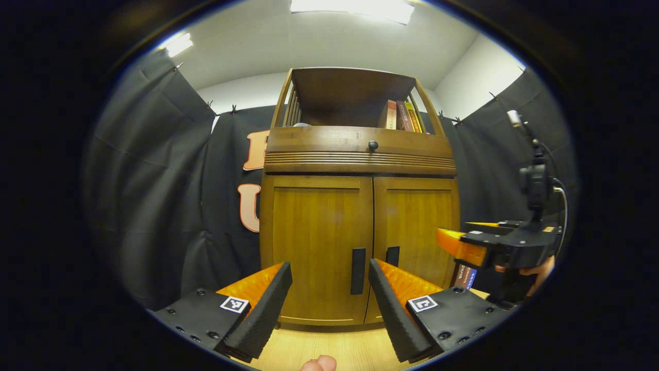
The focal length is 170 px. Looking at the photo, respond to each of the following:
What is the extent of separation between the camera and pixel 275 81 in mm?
1616

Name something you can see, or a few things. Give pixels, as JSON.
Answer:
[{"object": "mast", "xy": [533, 175]}]

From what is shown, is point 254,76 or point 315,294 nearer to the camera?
point 315,294

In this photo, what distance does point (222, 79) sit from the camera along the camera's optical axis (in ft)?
5.463

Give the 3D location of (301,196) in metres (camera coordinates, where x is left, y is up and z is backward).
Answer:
(0.066, -0.025, -0.393)

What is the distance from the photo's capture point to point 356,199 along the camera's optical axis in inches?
15.41

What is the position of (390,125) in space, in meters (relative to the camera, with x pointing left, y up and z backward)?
(-0.253, 0.288, -0.597)

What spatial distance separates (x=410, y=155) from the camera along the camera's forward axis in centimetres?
40.5

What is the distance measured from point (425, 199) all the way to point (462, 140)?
109.8 centimetres

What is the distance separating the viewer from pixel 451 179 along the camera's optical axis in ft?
1.323

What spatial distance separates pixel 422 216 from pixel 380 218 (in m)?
0.125

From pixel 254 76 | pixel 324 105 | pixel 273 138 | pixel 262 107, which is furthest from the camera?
pixel 254 76

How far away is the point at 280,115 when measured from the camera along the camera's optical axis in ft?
1.624

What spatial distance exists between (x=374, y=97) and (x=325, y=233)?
779 mm

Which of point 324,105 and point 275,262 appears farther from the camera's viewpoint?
point 324,105

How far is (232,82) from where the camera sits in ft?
5.514

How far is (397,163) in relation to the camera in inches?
15.73

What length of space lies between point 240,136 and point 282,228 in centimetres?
94.7
